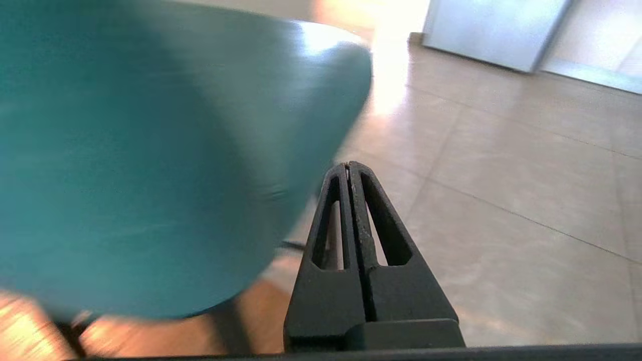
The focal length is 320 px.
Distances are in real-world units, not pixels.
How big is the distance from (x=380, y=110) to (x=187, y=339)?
1134 mm

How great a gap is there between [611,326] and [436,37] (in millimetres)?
1598

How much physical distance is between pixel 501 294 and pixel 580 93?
143.3cm

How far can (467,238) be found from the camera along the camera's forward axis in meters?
0.946

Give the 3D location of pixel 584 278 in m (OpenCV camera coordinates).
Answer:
(0.710, 0.265, 0.869)

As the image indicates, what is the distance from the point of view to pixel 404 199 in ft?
3.431

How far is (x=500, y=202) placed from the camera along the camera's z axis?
3.472 feet

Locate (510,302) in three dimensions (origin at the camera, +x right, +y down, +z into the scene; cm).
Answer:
(47.3, 30.5, 80.7)

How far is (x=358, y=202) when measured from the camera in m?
0.098

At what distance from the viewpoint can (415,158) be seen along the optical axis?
3.948ft

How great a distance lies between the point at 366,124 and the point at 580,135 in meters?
0.935

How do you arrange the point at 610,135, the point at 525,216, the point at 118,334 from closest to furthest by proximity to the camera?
1. the point at 118,334
2. the point at 525,216
3. the point at 610,135

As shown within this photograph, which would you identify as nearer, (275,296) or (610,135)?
(275,296)

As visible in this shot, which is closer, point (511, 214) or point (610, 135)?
point (511, 214)

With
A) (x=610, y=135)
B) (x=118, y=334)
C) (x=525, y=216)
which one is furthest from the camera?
(x=610, y=135)

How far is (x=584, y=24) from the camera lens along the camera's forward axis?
1.542 metres

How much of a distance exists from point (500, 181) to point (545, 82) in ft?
3.190

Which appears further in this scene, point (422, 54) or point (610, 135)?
point (422, 54)

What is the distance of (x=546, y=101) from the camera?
158.6 centimetres

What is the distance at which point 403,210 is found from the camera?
1010mm

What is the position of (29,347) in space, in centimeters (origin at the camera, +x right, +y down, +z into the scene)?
(-62.2, 35.0, 67.1)

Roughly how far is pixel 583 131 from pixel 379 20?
57.55 inches

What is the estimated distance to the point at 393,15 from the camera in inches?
86.08
